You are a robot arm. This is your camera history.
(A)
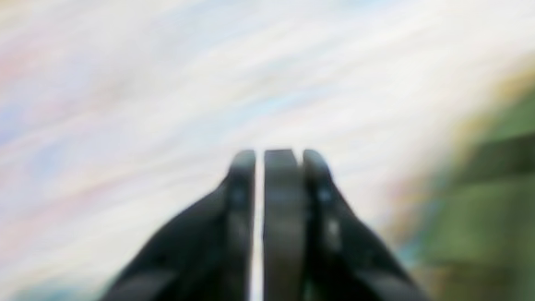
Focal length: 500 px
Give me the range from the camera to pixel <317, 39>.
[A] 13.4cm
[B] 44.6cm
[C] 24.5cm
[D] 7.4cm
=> C
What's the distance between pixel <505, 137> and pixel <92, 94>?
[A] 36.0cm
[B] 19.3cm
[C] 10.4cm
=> B
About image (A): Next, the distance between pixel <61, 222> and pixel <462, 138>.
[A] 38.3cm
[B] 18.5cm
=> B
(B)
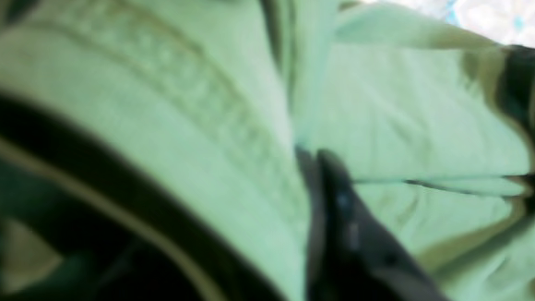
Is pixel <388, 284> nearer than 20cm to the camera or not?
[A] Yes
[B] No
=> A
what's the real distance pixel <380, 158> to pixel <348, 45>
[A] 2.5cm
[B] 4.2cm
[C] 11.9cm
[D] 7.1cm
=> B
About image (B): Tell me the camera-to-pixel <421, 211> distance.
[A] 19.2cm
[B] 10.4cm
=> A
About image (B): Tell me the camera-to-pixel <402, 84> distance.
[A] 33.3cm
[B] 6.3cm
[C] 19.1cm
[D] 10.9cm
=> C
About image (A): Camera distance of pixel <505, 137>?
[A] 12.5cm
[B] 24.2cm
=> B
